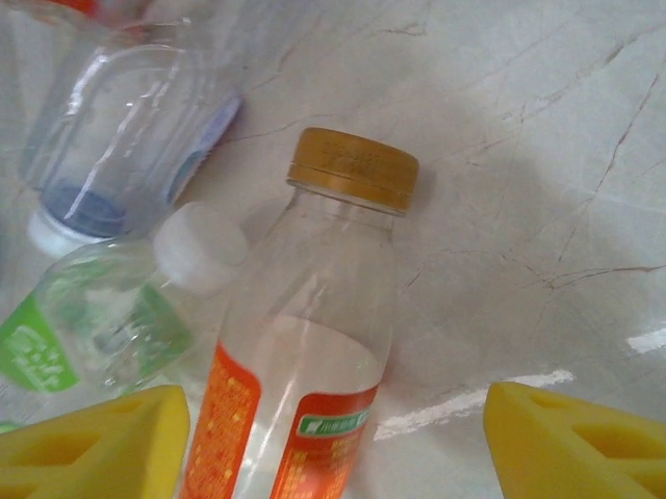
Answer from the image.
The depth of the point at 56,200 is 16.1cm.
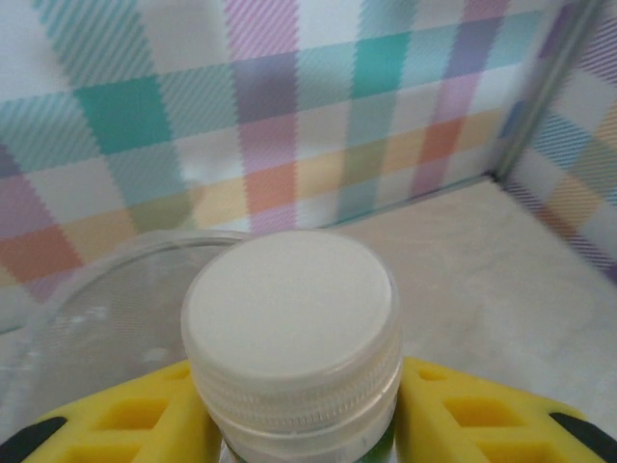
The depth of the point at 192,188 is 55.8cm.
